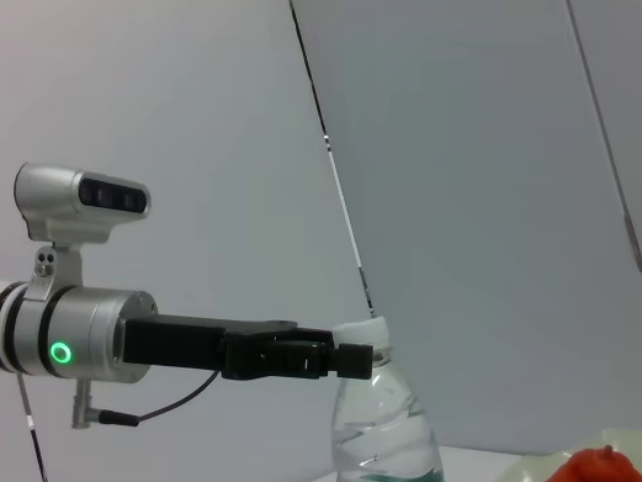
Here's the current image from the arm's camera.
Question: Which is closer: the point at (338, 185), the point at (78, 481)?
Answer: the point at (78, 481)

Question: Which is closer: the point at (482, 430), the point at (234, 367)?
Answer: the point at (234, 367)

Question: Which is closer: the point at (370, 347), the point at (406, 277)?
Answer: the point at (370, 347)

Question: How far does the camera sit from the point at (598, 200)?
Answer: 623 millimeters

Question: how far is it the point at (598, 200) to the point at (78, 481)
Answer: 578 millimeters

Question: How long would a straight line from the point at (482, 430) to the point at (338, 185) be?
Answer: 354 millimeters

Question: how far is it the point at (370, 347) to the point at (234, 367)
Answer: 75 millimeters

